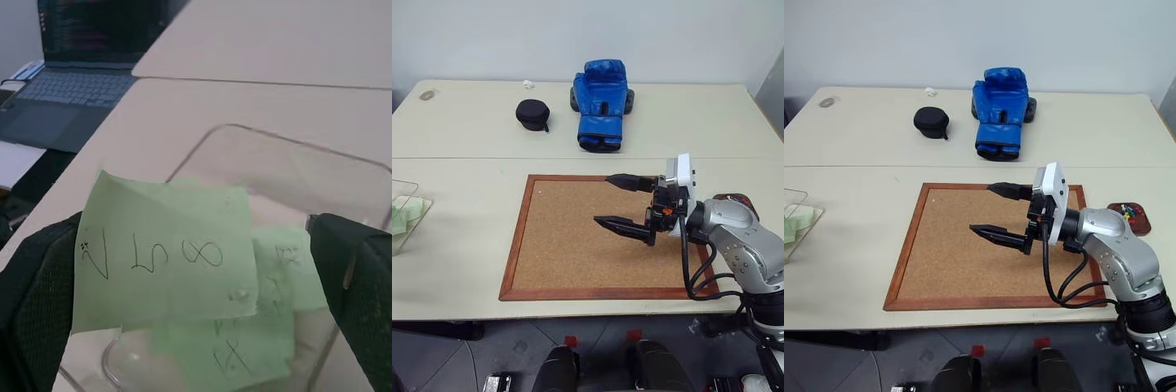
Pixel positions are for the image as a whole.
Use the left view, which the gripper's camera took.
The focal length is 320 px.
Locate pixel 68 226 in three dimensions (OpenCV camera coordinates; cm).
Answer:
(-3.3, 0.8, 8.2)

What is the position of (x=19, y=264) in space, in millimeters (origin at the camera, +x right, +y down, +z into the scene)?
(-37, 15, 64)

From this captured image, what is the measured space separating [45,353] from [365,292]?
0.231 ft

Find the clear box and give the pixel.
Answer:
(369,175)

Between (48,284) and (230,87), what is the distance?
0.356 meters

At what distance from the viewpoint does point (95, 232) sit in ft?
0.283

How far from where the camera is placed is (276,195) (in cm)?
26.6

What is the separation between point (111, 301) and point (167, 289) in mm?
16

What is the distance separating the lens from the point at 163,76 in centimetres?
43.6

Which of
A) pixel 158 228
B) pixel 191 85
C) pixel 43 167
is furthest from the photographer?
pixel 43 167

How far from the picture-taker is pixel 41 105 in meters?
0.670

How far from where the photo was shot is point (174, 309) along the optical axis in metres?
0.089

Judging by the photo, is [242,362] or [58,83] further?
[58,83]

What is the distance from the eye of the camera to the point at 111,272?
85mm

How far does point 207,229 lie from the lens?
10.1 centimetres

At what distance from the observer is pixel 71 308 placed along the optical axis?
7.9cm

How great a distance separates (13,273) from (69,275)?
0.017 m

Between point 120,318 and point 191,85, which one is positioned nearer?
point 120,318
